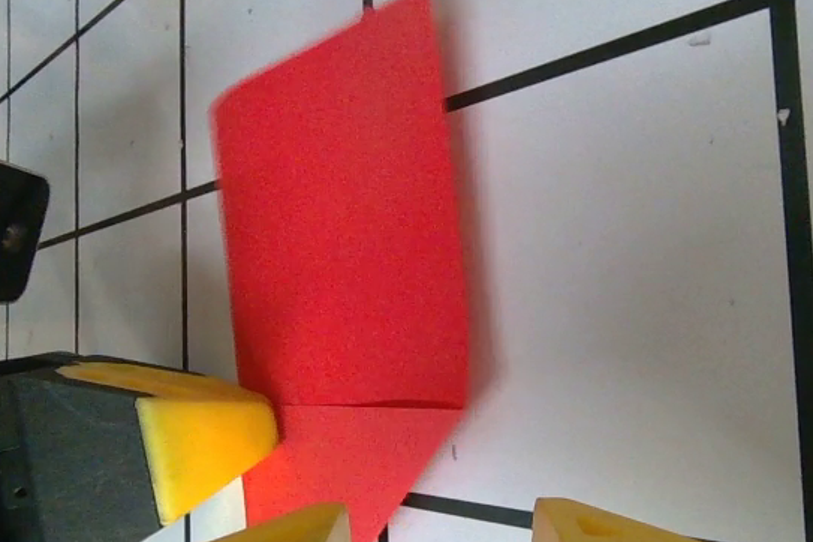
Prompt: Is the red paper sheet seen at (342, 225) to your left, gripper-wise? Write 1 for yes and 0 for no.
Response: 1

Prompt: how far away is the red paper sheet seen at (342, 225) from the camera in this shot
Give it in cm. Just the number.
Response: 16.8

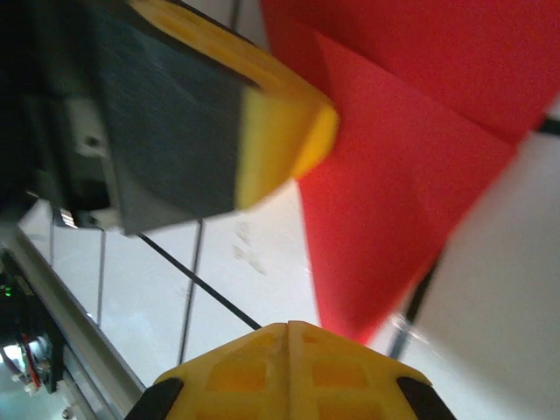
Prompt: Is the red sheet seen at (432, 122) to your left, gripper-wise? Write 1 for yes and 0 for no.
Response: 0

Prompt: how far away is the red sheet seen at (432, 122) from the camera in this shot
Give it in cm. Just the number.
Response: 9.2

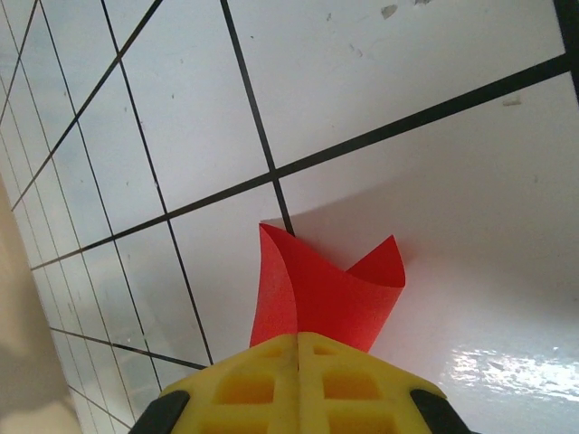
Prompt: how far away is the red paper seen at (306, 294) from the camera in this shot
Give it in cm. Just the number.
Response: 11.6

